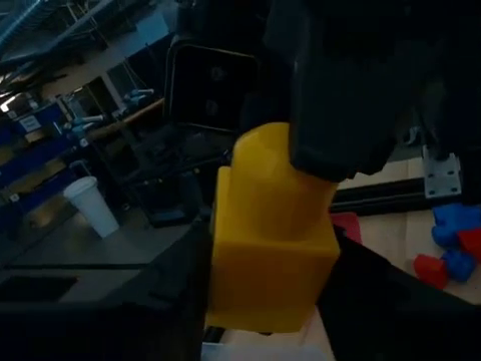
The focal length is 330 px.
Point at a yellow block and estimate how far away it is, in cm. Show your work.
Pixel: (276, 254)
Edges: (215, 223), (333, 231)
Size in pixels = √((333 - 215)² + (231 - 223)²) = 118 px
Physical size ≈ 3.0 cm
Distance from the camera = focal length × physical size / size in pixels = 330 × 3.0 / 118 = 8.4 cm
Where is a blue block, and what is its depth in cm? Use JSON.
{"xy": [458, 217], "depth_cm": 44.5}
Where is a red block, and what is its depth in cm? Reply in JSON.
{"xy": [429, 266], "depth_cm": 39.9}
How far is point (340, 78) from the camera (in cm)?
7.6
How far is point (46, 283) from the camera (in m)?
3.03
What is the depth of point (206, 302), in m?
0.09
